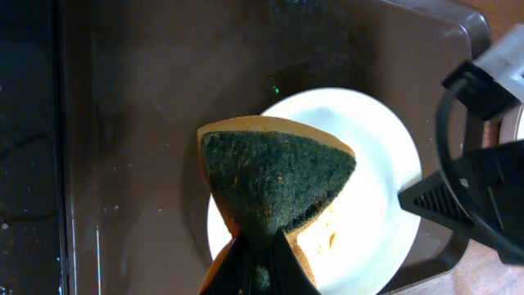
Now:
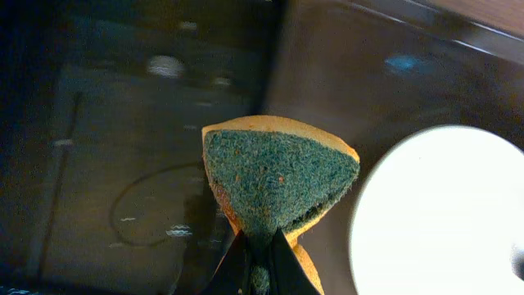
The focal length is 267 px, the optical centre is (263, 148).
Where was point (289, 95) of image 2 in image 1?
[123, 83]
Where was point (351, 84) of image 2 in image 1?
[205, 54]
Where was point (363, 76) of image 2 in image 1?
[218, 40]
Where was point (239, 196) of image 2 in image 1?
moved
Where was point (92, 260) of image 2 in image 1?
out of view
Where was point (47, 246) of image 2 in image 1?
out of view
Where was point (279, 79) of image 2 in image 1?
[103, 64]
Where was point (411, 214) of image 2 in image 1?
hidden
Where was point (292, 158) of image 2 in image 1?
moved
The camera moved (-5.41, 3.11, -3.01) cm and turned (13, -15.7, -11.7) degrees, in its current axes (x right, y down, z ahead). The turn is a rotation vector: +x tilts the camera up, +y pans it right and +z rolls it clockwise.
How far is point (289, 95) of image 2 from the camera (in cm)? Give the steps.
Same point in image 1: (123, 83)
Lens distortion: small
Without the rotation = (123, 83) rotated by (-13, 15.7, 11.7) degrees = (217, 131)
Shift in x = 217 - 289 = -72 px
Pixels from centre = 217 - 263 = -46 px
Depth = (focal length · move right - pixels from centre · move ahead) / shift = (267 · (-5.41) - (-46) · (-3.01)) / (-72) = (-1444.47 - 138.46) / (-72) = -1582.93 / (-72) = 22.0 cm
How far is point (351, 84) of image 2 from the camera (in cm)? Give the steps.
Same point in image 1: (205, 54)
Lens distortion: small
Without the rotation = (205, 54) rotated by (-13, 15.7, 11.7) degrees = (293, 117)
Shift in x = 293 - 351 = -58 px
Pixels from centre = 293 - 263 = 30 px
Depth = (focal length · move right - pixels from centre · move ahead) / shift = (267 · (-5.41) - 30 · (-3.01)) / (-58) = (-1444.47 - (-90.3)) / (-58) = -1354.17 / (-58) = 23.3 cm
